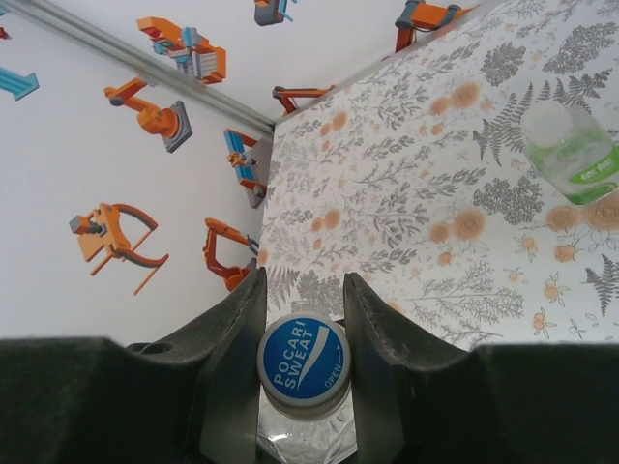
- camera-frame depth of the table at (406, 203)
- Roughly 22.8 inches.
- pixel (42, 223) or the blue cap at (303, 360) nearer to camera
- The blue cap at (303, 360) is closer to the camera.
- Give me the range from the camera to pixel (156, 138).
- Depth: 31.5 inches.
